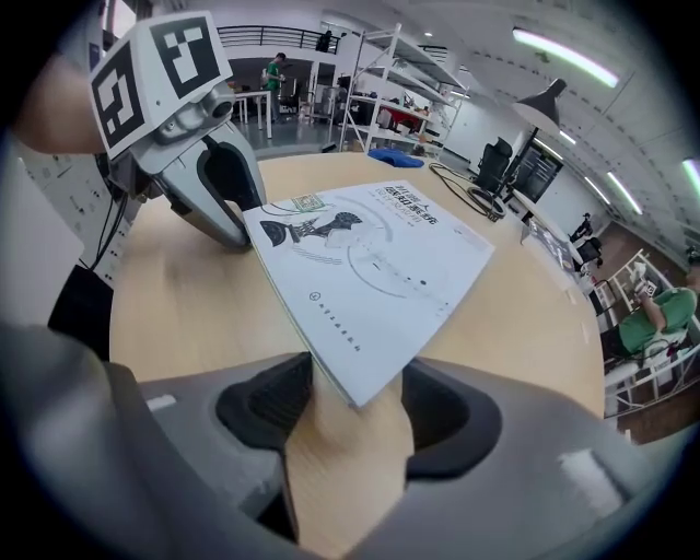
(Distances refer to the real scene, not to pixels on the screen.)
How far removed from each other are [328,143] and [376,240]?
2.752 m

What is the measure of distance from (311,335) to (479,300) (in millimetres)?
188

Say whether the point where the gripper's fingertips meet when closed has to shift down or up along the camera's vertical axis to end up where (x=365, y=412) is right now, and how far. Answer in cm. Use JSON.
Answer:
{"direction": "down", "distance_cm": 3.9}

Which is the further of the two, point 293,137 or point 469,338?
point 293,137

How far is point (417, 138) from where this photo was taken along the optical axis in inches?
85.85

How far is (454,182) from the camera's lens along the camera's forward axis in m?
0.439

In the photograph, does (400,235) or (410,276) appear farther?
(400,235)

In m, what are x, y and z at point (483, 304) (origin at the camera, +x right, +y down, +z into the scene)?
(0.154, 0.037, 0.166)

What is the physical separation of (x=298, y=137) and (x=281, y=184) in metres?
2.938

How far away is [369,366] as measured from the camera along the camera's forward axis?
10.0 cm

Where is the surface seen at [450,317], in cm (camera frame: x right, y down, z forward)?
(9.4, 4.3, 14.6)

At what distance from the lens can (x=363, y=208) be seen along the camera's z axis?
20.3 cm

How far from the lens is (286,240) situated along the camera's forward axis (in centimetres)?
15.2

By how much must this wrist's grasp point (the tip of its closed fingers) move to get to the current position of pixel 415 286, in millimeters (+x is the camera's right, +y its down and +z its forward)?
(63, -42, 39)

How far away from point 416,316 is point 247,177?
0.212 m

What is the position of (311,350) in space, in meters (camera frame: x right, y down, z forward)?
(-0.028, 0.051, 0.104)

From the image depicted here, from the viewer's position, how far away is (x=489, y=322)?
153mm

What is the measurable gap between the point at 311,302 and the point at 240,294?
63mm

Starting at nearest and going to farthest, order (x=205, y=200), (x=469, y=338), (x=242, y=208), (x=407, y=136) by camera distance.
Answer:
(x=205, y=200) < (x=469, y=338) < (x=242, y=208) < (x=407, y=136)

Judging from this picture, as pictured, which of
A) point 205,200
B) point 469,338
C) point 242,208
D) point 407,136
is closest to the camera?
point 205,200

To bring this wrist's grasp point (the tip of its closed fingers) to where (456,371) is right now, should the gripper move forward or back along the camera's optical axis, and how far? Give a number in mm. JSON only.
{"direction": "back", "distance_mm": 58}

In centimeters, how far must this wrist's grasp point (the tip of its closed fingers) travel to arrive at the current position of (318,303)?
3.9

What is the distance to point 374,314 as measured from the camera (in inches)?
4.83

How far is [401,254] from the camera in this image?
16.6cm

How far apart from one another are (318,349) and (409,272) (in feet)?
0.341

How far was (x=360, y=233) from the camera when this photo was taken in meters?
0.173

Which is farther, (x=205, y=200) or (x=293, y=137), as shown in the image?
(x=293, y=137)
